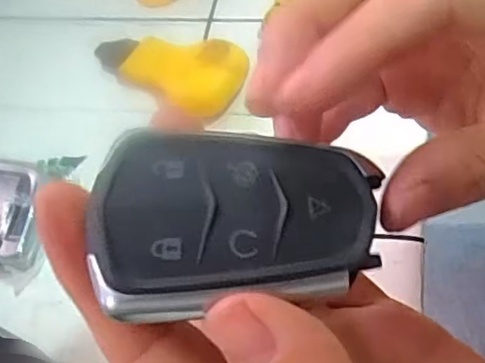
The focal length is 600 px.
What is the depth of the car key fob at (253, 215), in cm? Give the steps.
Opposite edges: (85, 224), (375, 234)
Actual size ≈ 6.0 cm
Size in pixels = √((375 - 85)² + (234 - 224)²) = 290 px
Depth = focal length × actual size / size in pixels = 600 × 6.0 / 290 = 12.4 cm
